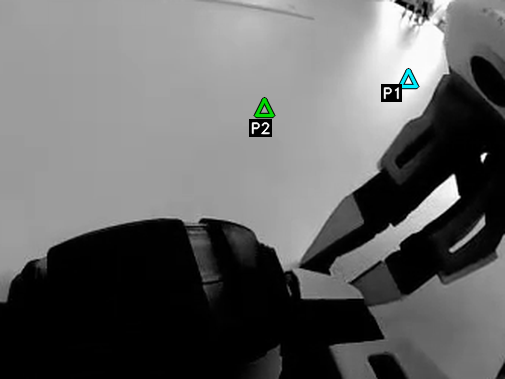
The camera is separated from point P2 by 285 mm.
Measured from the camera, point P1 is 533 mm away.
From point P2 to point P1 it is 403 mm.
